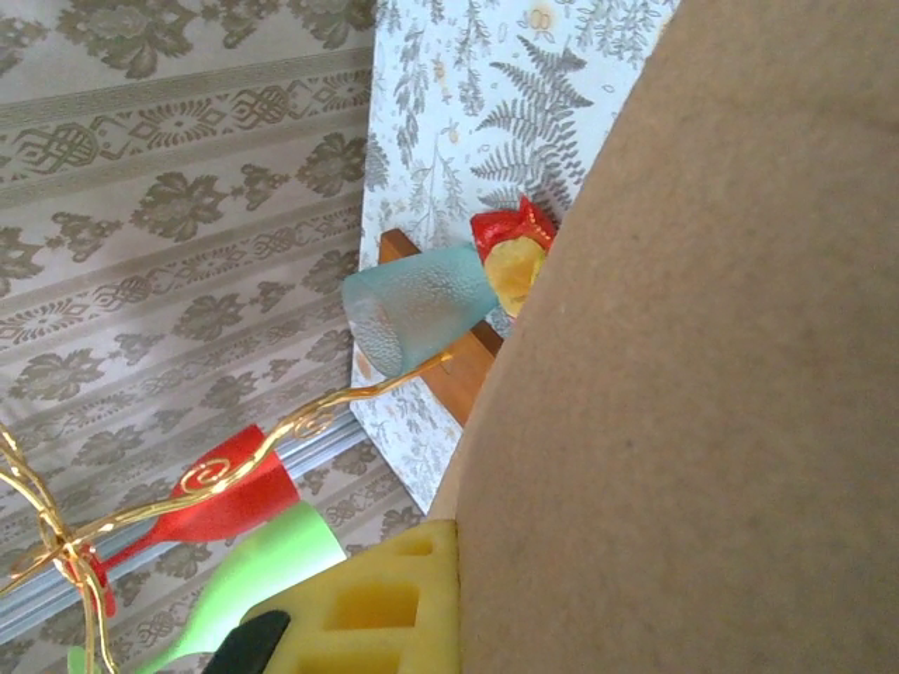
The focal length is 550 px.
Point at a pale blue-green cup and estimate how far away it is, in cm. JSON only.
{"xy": [413, 305], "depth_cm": 35.2}
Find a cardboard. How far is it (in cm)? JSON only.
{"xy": [669, 490], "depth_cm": 5.0}
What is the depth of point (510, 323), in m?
0.415
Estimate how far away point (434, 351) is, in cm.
38.2
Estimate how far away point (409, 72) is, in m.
0.388
